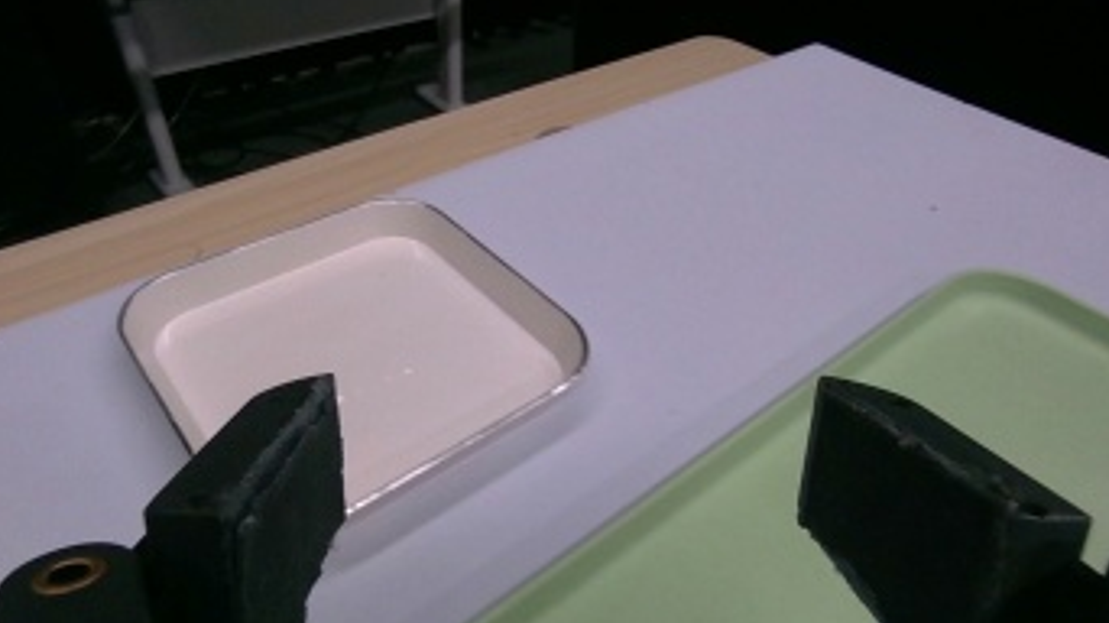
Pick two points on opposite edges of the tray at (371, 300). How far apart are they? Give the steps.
True size: about 15.3 cm
Edges: (184, 437), (493, 260)
Apparent size = sqrt((493 - 184)^2 + (437 - 260)^2) = 356 px
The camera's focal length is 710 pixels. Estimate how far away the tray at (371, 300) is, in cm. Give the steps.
Depth = focal length * true size / apparent size = 710 * 15.3 / 356 = 30.5 cm
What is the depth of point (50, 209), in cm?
131.2
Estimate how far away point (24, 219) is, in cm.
134.8
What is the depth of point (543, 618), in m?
0.22
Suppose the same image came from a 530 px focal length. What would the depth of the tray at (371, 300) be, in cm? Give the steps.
Depth = focal length * true size / apparent size = 530 * 15.3 / 356 = 22.8 cm
